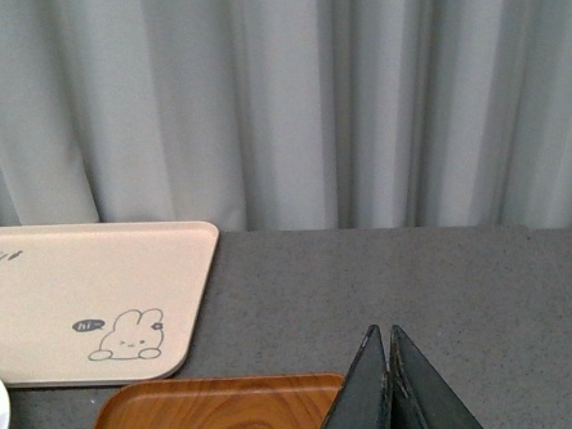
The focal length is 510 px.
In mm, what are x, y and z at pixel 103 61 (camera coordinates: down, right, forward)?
(-170, -200, 586)

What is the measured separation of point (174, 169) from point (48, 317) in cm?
21.9

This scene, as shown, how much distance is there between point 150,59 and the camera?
1.887ft

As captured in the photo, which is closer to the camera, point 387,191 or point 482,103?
point 482,103

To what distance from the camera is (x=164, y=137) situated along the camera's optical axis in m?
0.622

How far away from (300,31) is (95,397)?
421 millimetres

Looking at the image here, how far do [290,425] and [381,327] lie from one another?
14.9 centimetres

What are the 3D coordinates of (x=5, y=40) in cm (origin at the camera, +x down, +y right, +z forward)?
(-18.4, -29.5, 56.8)

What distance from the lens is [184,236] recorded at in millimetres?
690

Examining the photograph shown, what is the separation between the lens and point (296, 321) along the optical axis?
53.4cm

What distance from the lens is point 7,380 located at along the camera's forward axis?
0.484 meters

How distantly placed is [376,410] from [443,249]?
0.593 metres

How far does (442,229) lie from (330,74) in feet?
0.843

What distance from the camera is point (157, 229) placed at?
0.696 metres

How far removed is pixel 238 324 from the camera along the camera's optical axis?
21.12 inches

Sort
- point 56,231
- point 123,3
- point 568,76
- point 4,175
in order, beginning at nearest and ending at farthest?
1. point 123,3
2. point 568,76
3. point 4,175
4. point 56,231

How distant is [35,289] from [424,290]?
0.444 metres

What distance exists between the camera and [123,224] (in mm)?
700

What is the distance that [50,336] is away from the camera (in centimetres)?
53.6

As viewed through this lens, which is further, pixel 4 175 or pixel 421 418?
pixel 4 175

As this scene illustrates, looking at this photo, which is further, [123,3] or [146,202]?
[146,202]

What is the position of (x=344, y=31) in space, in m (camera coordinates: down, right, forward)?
(-0.213, 0.069, 0.595)

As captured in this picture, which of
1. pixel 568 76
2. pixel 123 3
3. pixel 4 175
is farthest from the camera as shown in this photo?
pixel 4 175
